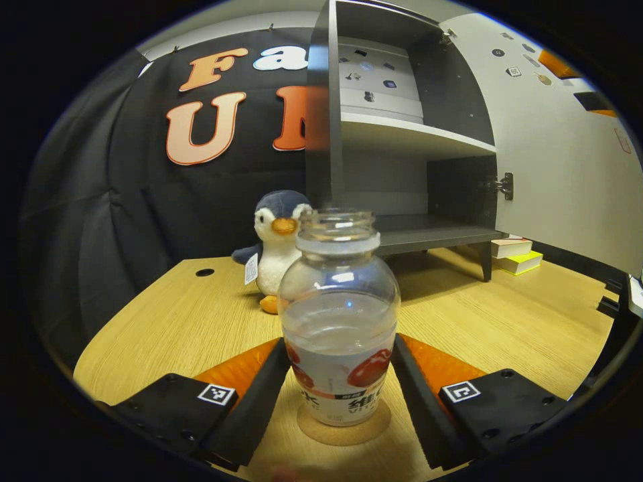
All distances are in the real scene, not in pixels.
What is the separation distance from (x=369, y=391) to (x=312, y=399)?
3.9 centimetres

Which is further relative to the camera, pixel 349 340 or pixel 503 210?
pixel 503 210

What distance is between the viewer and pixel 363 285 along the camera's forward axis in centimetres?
9.1

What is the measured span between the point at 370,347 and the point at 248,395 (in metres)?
0.066

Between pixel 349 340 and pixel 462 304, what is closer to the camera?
pixel 349 340

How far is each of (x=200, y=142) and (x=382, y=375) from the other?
752mm

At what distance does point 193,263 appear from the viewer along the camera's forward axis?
21.93 inches

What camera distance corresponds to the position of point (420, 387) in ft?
0.231

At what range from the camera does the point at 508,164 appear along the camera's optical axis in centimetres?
22.9

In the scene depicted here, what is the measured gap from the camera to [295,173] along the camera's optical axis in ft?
1.950

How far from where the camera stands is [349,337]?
87 millimetres

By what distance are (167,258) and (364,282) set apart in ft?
2.643

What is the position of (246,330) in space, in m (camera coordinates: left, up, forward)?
(0.109, -0.142, 0.266)

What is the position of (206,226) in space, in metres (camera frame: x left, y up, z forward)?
(0.365, 0.053, 0.611)

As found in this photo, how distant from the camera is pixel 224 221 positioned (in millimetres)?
613

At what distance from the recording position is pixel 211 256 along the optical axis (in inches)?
25.04
